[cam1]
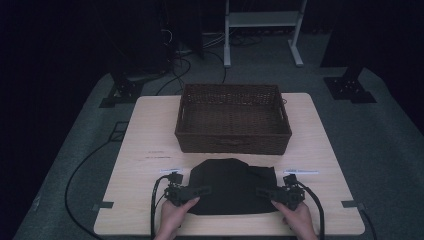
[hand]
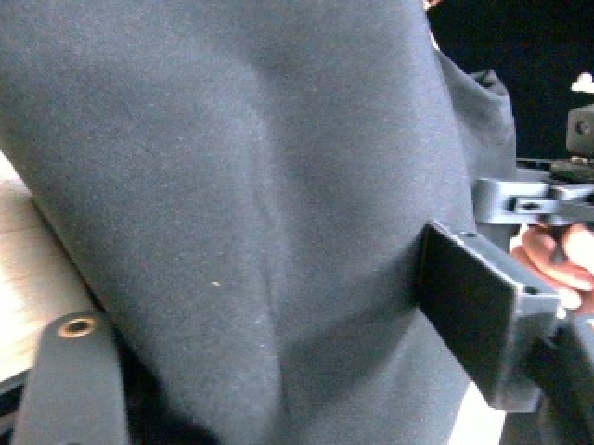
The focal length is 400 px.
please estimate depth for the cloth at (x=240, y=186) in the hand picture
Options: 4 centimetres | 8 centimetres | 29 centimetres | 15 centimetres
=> 8 centimetres
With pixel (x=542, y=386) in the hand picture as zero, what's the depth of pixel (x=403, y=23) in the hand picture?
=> 3 centimetres
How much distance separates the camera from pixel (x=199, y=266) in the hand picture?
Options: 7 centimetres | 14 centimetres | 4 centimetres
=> 7 centimetres
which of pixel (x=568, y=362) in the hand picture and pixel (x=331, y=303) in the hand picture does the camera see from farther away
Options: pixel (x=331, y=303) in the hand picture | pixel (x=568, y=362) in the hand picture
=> pixel (x=331, y=303) in the hand picture
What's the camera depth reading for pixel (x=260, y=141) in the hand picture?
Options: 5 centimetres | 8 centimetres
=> 8 centimetres
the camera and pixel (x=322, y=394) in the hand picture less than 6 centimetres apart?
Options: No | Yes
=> No
